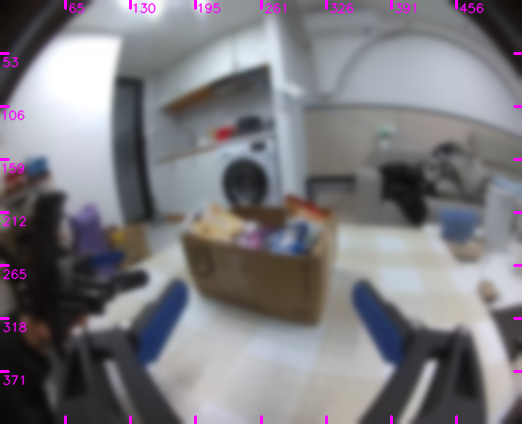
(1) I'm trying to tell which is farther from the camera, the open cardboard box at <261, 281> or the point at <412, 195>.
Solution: The point at <412, 195>.
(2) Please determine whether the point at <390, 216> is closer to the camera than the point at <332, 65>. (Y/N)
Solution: Y.
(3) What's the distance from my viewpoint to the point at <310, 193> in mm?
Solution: Around 2133mm.
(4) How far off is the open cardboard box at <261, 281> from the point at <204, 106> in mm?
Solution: Around 2808mm.
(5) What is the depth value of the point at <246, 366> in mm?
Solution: Around 169mm.
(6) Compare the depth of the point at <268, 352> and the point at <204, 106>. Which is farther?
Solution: The point at <204, 106>.
